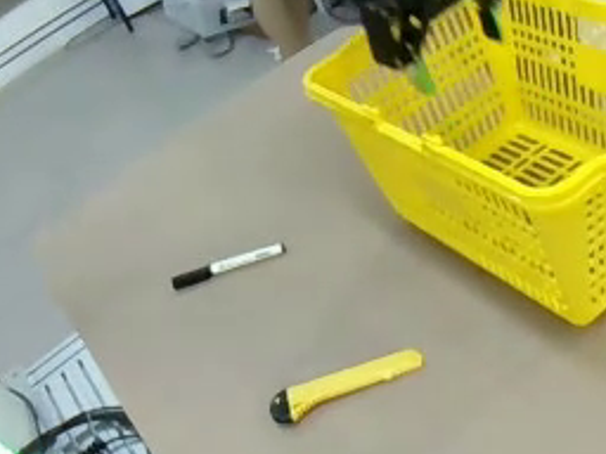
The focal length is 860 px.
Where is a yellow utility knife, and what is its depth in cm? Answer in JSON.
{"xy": [292, 403], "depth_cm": 76.6}
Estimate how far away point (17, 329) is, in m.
2.567
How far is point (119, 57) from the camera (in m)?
3.816
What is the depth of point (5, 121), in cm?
374.4
